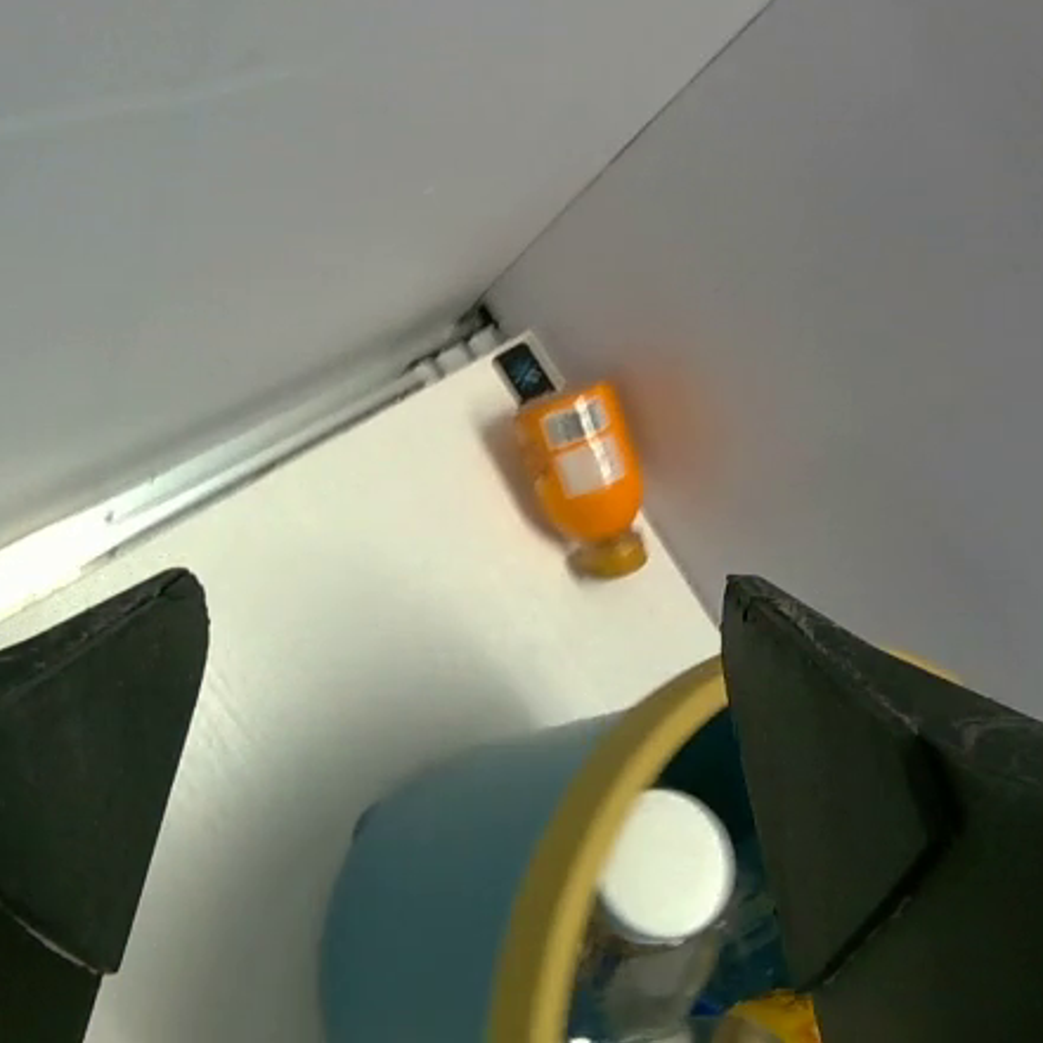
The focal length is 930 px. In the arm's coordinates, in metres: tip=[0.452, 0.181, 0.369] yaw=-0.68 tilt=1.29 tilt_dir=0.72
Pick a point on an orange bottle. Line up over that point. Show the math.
Orange bottle: at (575, 443)
Spot straight below the gripper: (107, 749)
Error right in the image ~ 0.218 m
Error up in the image ~ 0.175 m
Image right, in the arm's axes = (cos(yaw), sin(yaw)) = (cos(-0.68), sin(-0.68)) = (0.778, -0.629)
Image up, in the arm's axes = (-sin(yaw), cos(yaw)) = (0.629, 0.778)
Move = error right * image right + error up * image up = 0.218 * (0.778, -0.629) + 0.175 * (0.629, 0.778) = (0.280, -0.001) m
New position = tip + move = (0.452, 0.181) + (0.280, -0.001) = (0.732, 0.180) m
Distance to move = sqrt(0.280**2 + (-0.001)**2) = 0.280 m
Lined up to begin with (within 0.02 m)? 0.280 >= 0.02, so no
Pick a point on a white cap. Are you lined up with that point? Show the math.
White cap: at (670, 869)
Spot straight below the gripper: (107, 749)
Error right in the image ~ 0.113 m
Error up in the image ~ -0.045 m
Image right, in the arm's axes = (cos(yaw), sin(yaw)) = (cos(-0.68), sin(-0.68)) = (0.778, -0.629)
Image up, in the arm's axes = (-sin(yaw), cos(yaw)) = (0.629, 0.778)
Move = error right * image right + error up * image up = 0.113 * (0.778, -0.629) + (-0.045) * (0.629, 0.778) = (0.060, -0.106) m
New position = tip + move = (0.452, 0.181) + (0.060, -0.106) = (0.512, 0.075) m
Distance to move = sqrt(0.060**2 + (-0.106)**2) = 0.122 m
Lined up (within 0.02 m)? 0.122 >= 0.02, so no
